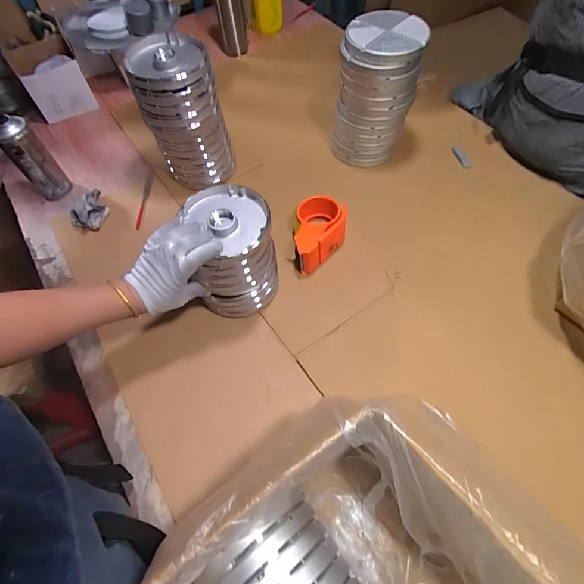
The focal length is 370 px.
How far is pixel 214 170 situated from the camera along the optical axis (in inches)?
28.93

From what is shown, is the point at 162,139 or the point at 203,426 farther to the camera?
the point at 162,139

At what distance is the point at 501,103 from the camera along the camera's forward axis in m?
0.729

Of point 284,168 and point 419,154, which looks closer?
point 419,154

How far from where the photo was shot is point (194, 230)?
0.510 meters

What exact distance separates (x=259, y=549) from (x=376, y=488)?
17.9 centimetres

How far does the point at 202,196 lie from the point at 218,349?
0.239 metres

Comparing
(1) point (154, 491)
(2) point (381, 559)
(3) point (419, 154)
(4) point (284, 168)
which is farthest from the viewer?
(4) point (284, 168)

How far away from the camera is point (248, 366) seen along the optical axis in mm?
575

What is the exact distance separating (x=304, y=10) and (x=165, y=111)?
0.724m

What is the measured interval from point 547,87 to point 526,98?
0.151ft

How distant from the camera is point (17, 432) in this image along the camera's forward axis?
24.0 cm

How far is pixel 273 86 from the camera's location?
3.073 ft

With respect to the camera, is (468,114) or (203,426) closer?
(203,426)

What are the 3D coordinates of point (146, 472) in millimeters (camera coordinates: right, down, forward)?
(-203, 251, 515)

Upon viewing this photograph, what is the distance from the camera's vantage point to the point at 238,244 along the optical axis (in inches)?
19.86

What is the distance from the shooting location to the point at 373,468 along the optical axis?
474 millimetres

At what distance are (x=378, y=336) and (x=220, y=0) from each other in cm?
78.4

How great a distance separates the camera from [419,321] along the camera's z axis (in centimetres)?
60.3

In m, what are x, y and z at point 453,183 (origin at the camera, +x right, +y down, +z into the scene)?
(0.324, -0.217, 0.740)

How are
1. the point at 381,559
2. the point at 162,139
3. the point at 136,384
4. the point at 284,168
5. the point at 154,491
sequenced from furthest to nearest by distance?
1. the point at 284,168
2. the point at 162,139
3. the point at 136,384
4. the point at 154,491
5. the point at 381,559

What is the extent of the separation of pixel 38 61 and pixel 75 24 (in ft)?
0.390

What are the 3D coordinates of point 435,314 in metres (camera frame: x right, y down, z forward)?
(0.237, 0.037, 0.609)
